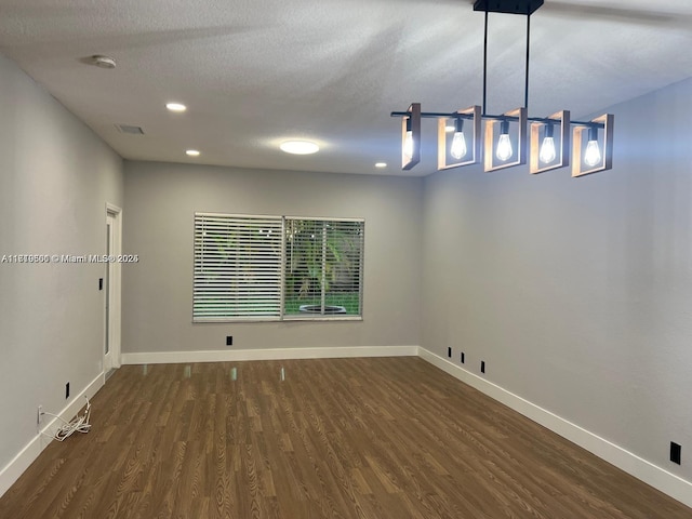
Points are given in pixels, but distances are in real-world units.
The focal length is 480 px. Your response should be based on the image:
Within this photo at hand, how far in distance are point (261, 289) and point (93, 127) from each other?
2.88 metres

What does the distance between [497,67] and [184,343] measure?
16.5ft

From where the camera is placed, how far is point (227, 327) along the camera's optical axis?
6336 millimetres

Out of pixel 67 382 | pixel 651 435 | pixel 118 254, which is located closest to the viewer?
pixel 651 435

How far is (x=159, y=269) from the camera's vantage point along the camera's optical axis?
20.1 feet

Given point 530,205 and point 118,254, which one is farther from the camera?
point 118,254

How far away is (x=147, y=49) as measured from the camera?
8.76ft

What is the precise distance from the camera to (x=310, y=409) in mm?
4402

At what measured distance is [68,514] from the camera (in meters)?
2.58

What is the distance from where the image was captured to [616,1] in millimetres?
2076

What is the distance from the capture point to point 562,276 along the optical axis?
3918 mm

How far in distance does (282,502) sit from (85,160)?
3.39 m

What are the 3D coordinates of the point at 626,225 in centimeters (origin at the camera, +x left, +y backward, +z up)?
(-195, -332, 24)

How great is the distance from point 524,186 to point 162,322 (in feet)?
15.1

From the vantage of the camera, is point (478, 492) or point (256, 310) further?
point (256, 310)

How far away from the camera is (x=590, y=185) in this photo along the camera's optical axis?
3.64 meters

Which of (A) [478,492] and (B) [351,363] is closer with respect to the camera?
(A) [478,492]

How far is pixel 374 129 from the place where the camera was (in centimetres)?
427

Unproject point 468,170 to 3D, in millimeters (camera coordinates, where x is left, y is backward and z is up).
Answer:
(-1420, -5543, 1032)

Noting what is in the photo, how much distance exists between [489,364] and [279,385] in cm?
223

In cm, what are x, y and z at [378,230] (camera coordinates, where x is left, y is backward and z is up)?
(-47, -680, 41)

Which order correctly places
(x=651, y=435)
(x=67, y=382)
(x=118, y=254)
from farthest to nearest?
1. (x=118, y=254)
2. (x=67, y=382)
3. (x=651, y=435)

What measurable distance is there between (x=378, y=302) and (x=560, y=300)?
317cm
